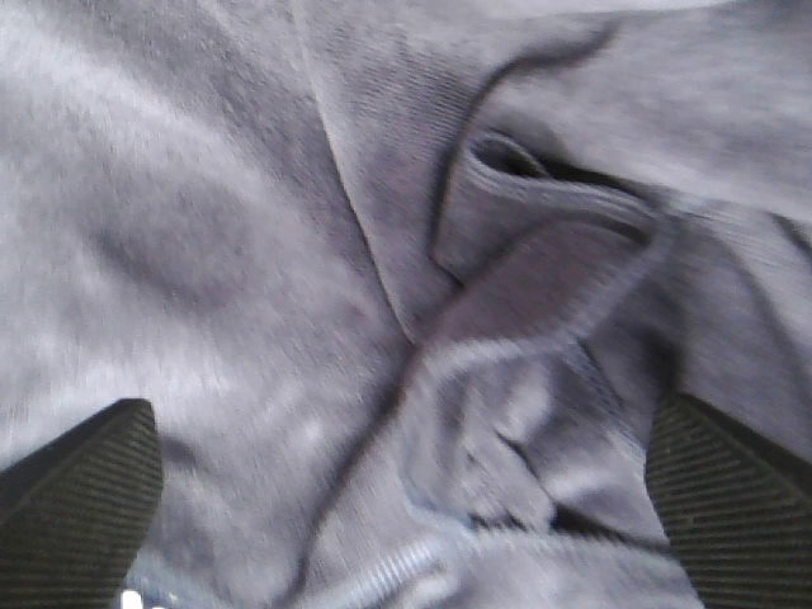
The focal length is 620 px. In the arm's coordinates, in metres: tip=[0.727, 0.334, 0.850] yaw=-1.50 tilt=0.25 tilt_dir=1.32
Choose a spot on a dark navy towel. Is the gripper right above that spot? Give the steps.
Dark navy towel: pixel (319, 254)
Where the gripper would land: (454, 318)
Gap right in the image ≈ -0.043 m
Gap up in the image ≈ 0.016 m
Image right, in the arm's axes = (cos(yaw), sin(yaw)) = (cos(-1.50), sin(-1.50)) = (0.071, -0.997)
Image up, in the arm's axes = (-sin(yaw), cos(yaw)) = (0.997, 0.071)
Move = gap right × image right + gap up × image up = -0.043 × (0.071, -0.997) + 0.016 × (0.997, 0.071) = (0.013, 0.044) m
New position = tip + move = (0.727, 0.334) + (0.013, 0.044) = (0.740, 0.378) m
Distance to move = √(0.013² + 0.044²) = 0.046 m
Lined up (within 0.02 m)? 0.046 ≥ 0.02, so no
